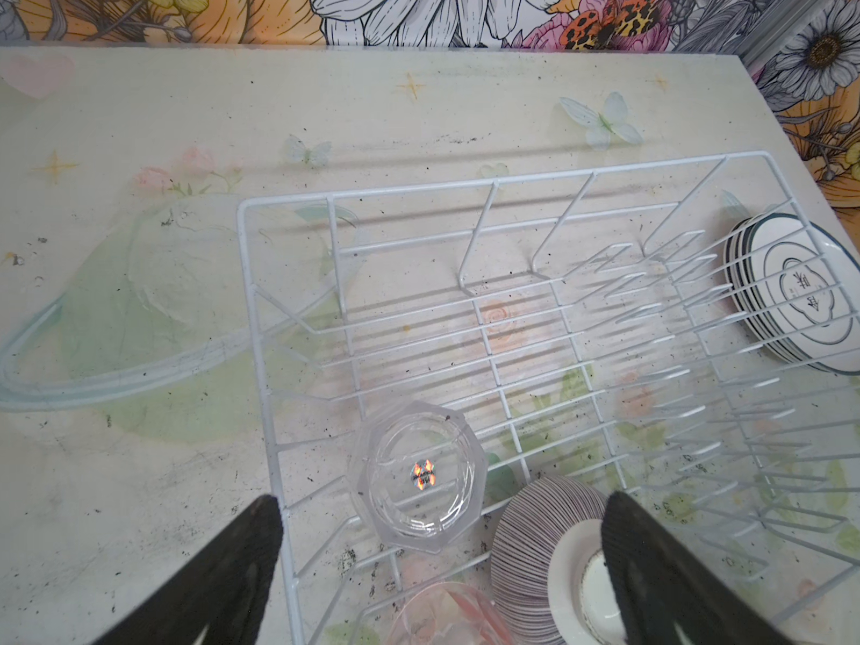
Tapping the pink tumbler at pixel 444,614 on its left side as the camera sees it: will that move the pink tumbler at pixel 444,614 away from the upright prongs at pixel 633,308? no
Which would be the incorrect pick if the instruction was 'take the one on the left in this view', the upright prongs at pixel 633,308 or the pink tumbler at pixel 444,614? the upright prongs
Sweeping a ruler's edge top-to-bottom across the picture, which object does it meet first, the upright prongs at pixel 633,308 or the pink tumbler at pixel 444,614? the upright prongs
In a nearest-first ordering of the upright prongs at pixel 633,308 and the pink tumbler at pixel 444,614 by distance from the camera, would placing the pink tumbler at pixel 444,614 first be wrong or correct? correct
